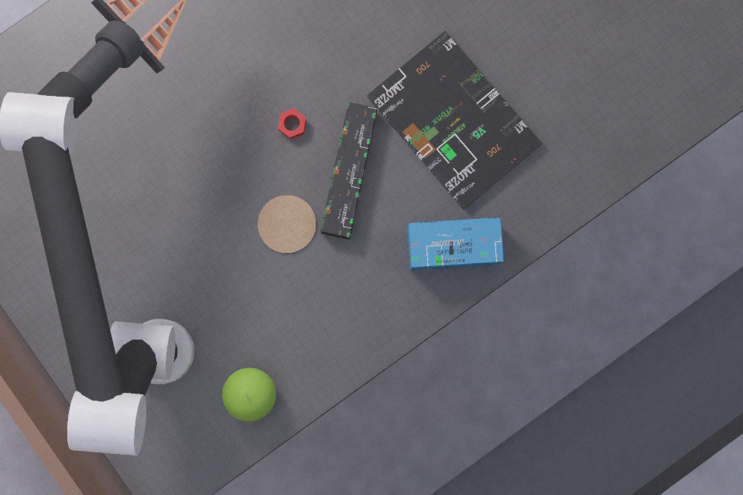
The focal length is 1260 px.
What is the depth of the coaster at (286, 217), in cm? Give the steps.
Actual size ≈ 8.6 cm
Opposite edges: (286, 195), (286, 252)
Size in pixels = 252 - 195 = 57 px
Distance from the camera = focal length · actual size / size in pixels = 1260 · 8.6 / 57 = 190.1 cm
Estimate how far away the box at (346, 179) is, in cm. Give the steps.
Actual size ≈ 19.8 cm
Opposite edges: (335, 236), (362, 105)
Size in pixels = √((362 - 335)² + (236 - 105)²) = 134 px
Distance from the camera = focal length · actual size / size in pixels = 1260 · 19.8 / 134 = 186.2 cm
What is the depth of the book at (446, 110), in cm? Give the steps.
Actual size ≈ 22.5 cm
Opposite edges: (406, 63), (502, 176)
Size in pixels = √((502 - 406)² + (176 - 63)²) = 148 px
Distance from the camera = focal length · actual size / size in pixels = 1260 · 22.5 / 148 = 191.6 cm
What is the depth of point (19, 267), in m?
1.888
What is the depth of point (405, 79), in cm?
190.0
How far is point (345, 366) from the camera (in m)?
1.877
